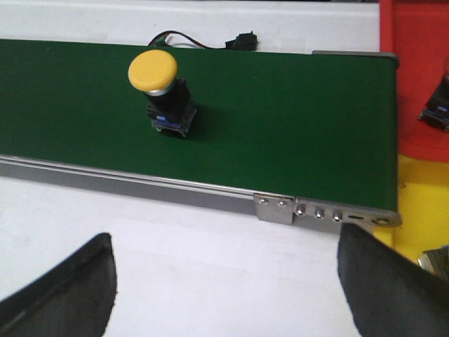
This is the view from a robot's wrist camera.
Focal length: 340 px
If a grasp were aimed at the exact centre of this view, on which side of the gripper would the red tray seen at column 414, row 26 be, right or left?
right
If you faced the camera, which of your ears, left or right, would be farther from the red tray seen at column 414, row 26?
right
